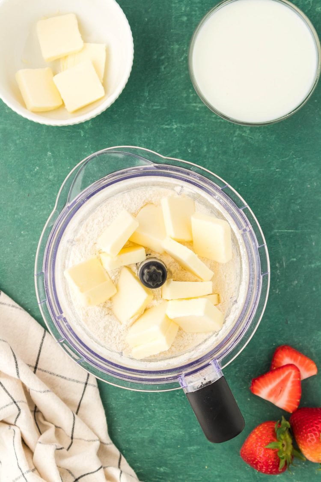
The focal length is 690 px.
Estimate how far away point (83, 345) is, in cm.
54.0
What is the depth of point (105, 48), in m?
0.553
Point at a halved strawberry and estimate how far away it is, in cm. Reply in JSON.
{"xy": [279, 387], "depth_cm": 56.9}
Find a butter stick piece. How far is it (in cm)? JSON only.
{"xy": [130, 296], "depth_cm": 50.9}
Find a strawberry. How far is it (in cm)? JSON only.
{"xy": [269, 447], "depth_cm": 56.3}
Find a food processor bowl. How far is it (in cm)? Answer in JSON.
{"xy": [181, 365], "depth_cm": 53.6}
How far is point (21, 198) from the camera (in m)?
0.576
